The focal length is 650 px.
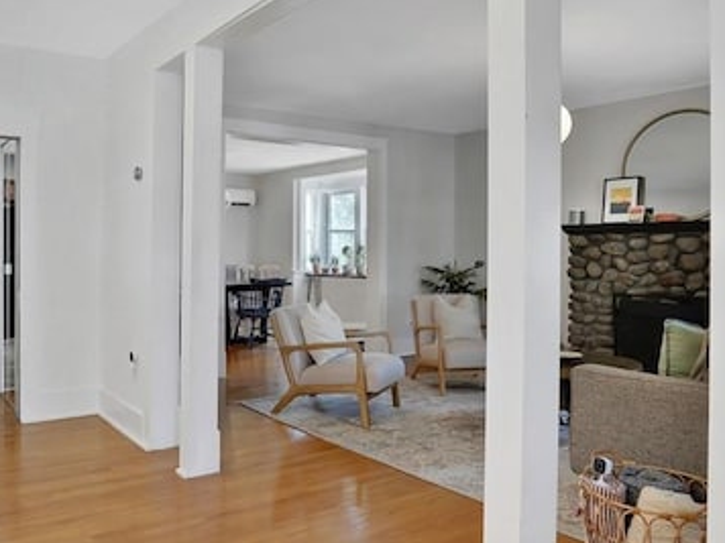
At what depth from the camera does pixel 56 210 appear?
413 cm

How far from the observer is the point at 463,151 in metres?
7.48

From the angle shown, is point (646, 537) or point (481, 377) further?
point (481, 377)

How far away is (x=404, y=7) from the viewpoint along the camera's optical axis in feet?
12.0

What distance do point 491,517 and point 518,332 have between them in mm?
508

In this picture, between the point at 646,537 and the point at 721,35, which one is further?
the point at 646,537

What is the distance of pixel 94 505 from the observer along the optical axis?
9.05ft

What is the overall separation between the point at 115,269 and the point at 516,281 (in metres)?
3.12

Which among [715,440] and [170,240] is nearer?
[715,440]

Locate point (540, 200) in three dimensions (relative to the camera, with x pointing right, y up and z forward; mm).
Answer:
(444, 183, 1730)

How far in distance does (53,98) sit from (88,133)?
311 millimetres

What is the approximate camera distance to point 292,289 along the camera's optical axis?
32.1 feet

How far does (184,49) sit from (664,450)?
289 centimetres

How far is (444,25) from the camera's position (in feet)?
13.0

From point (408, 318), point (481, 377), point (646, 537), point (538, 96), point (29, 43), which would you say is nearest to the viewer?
point (538, 96)

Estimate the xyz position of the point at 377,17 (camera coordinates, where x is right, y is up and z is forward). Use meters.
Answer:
(0.07, 1.48, 3.80)

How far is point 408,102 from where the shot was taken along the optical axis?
235 inches

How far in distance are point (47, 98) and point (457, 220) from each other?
15.4 ft

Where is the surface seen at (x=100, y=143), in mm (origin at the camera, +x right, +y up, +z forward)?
(-1817, 892, 4294)

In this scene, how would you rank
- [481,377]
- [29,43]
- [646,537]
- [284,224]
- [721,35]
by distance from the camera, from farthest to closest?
[284,224]
[481,377]
[29,43]
[646,537]
[721,35]

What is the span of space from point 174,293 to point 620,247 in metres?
3.84

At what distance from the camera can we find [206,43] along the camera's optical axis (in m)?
3.11

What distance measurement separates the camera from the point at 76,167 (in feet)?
13.8
